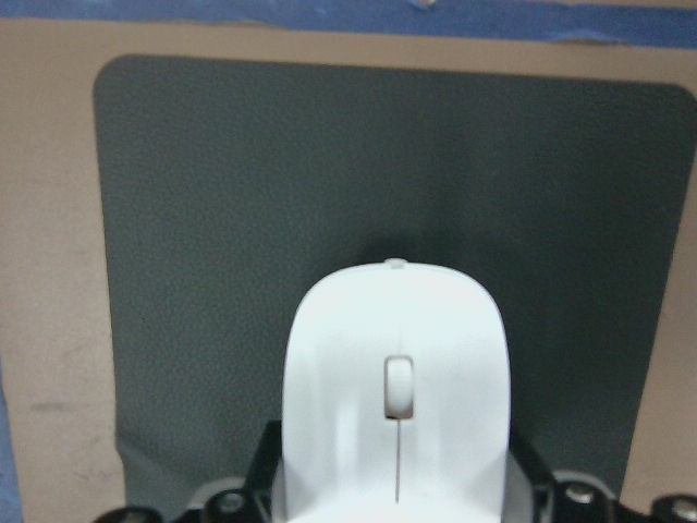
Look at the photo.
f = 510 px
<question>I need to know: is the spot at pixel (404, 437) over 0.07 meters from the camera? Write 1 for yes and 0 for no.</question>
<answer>1</answer>
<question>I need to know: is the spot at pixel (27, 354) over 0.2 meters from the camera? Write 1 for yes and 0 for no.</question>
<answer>0</answer>
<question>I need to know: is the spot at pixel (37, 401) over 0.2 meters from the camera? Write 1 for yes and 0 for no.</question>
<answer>0</answer>
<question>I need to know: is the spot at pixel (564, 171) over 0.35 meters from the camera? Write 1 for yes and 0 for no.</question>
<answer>0</answer>
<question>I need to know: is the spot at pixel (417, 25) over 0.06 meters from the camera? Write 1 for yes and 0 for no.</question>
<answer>1</answer>
